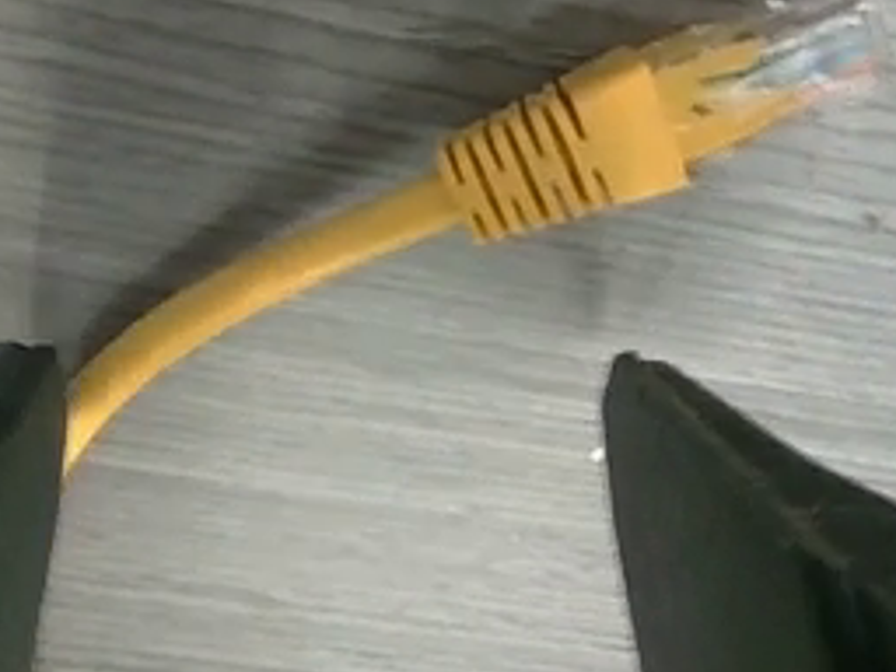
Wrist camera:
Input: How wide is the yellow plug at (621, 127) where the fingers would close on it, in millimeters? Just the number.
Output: 13
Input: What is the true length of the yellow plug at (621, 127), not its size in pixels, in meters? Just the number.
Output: 0.044
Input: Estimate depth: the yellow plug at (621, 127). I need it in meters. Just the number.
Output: 0.130
